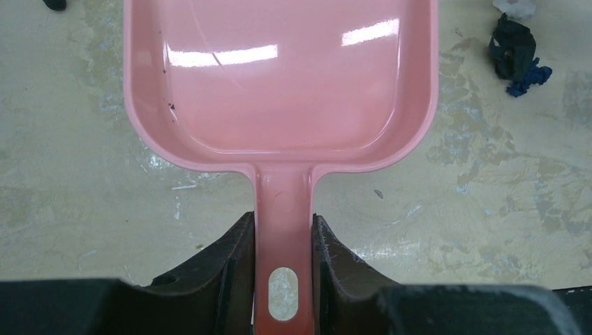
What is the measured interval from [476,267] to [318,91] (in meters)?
0.350

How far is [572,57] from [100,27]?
1.975ft

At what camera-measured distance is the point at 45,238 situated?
1.030 ft

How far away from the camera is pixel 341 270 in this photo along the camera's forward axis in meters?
0.080

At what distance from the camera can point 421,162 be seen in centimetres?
37.5

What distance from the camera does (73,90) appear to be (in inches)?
12.68

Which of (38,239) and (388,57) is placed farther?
(38,239)

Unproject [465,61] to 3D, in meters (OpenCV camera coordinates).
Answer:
(0.215, -0.142, 0.388)

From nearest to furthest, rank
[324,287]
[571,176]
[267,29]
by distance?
1. [324,287]
2. [267,29]
3. [571,176]

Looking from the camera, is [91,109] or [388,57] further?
[91,109]

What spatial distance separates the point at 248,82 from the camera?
158 millimetres

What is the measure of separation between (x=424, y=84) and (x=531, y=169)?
36.1 cm

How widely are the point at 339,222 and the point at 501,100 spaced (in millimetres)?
271

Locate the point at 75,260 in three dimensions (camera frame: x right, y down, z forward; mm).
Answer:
(-241, 97, 317)

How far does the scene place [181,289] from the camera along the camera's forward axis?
0.062 metres

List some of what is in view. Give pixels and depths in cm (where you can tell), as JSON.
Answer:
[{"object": "white scrap", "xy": [515, 7]}, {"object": "pink dustpan", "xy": [279, 77], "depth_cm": 16.0}]

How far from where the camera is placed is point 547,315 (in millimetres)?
32

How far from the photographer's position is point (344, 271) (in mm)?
79
